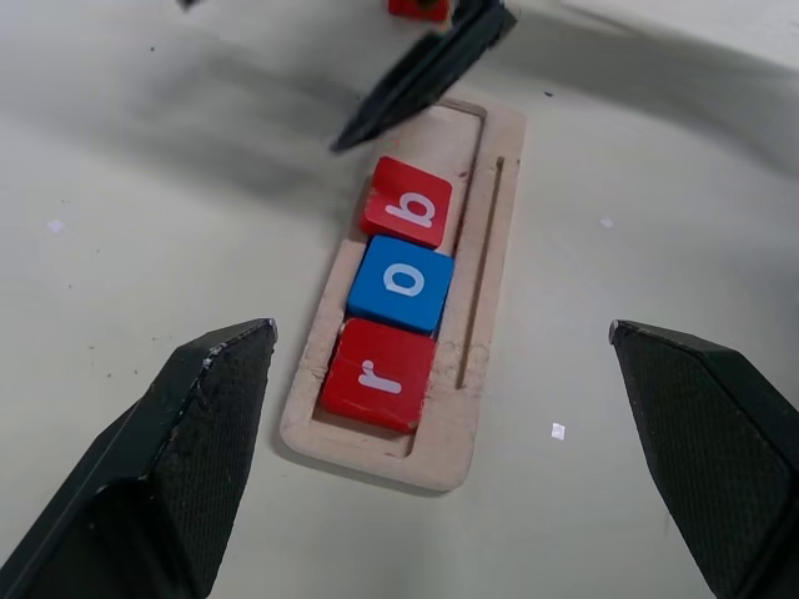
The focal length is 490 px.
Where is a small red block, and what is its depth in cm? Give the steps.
Location: (376, 386)
Endpoints: (332, 362), (426, 388)
Size in pixels = √((426 − 332)² + (388 − 362)²) = 98 px
True size ≈ 3.0 cm
Depth = focal length × true size / size in pixels = 490 × 3.0 / 98 = 15.0 cm
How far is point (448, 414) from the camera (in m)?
0.16
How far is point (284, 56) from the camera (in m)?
0.23
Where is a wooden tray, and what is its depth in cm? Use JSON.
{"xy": [467, 140], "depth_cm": 21.4}
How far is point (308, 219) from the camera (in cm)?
18.9
